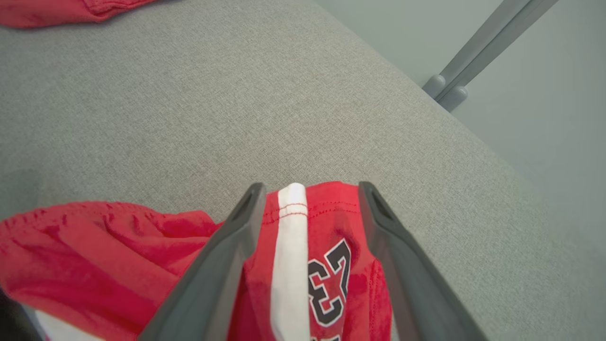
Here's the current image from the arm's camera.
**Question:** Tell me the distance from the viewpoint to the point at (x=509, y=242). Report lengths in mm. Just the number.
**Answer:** 243

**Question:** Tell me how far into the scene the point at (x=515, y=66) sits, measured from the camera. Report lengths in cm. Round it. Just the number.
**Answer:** 45

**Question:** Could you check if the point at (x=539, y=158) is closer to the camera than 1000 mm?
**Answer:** yep

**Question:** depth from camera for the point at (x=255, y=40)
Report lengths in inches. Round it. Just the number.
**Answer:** 11

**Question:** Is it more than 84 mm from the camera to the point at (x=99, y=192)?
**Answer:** yep

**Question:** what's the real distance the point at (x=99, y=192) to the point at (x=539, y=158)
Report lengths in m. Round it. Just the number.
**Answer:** 0.78

